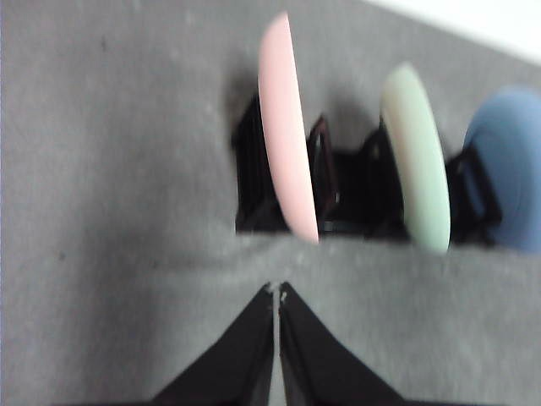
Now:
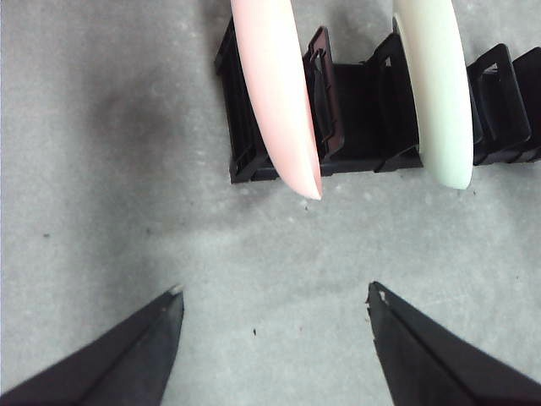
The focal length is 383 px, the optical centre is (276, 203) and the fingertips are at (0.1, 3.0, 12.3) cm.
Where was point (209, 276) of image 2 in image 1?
[206, 312]
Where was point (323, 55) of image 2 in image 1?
[323, 138]
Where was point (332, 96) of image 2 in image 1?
[330, 166]
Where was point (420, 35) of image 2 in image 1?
[404, 124]
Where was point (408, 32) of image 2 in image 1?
[393, 122]
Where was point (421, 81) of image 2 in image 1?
[405, 160]
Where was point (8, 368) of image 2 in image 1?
[4, 375]
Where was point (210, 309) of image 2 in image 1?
[203, 343]
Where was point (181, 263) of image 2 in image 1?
[181, 297]
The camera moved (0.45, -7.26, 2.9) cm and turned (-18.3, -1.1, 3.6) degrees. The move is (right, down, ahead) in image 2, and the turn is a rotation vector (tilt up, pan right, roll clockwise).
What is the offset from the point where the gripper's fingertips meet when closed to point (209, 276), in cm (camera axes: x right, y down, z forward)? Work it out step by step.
Match in image 1: (206, 312)
Lens distortion: small
Corrected for the turn = (206, 312) rotated by (18.3, 1.1, -3.6) degrees = (219, 191)
Disparity in y = 191 - 276 = -85 px
Pixels from centre = 191 - 203 = -12 px
Depth = (focal length * move down - pixels from centre * move ahead) / disparity = (383 * (-7.26) - (-12) * 2.9) / (-85) = (-2780.58 - (-34.8)) / (-85) = -2745.78 / (-85) = 32.3 cm
Right of the camera = (x - centre x) * depth / focal length = (209 - 276) * 32.3 / 383 = -5.7 cm
Down from the camera = (y - centre y) * depth / focal length = (276 - 203) * 32.3 / 383 = 6.2 cm
Offset = (right, down, depth) - fingertips = (-5.7, 6.2, 32.3) - (0.1, 3.0, 12.3) = (-5.8, 3.2, 20.0) cm
If I closed now, would that point be between the fingertips? no
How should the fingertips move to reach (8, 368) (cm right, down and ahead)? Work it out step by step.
Match in image 1: (4, 375)
Lens distortion: small
Corrected for the turn = (4, 375) rotated by (18.3, 1.1, -3.6) degrees = (45, 256)
Disparity in y = 256 - 368 = -112 px
Pixels from centre = 256 - 203 = 53 px
Depth = (focal length * move down - pixels from centre * move ahead) / disparity = (383 * (-7.26) - 53 * 2.9) / (-112) = (-2780.58 - 153.7) / (-112) = -2934.28 / (-112) = 26.2 cm
Right of the camera = (x - centre x) * depth / focal length = (8 - 276) * 26.2 / 383 = -18.3 cm
Down from the camera = (y - centre y) * depth / focal length = (368 - 203) * 26.2 / 383 = 11.3 cm
Offset = (right, down, depth) - fingertips = (-18.3, 11.3, 26.2) - (0.1, 3.0, 12.3) = (-18.4, 8.3, 13.9) cm
If I closed now, would that point be between the fingertips? no
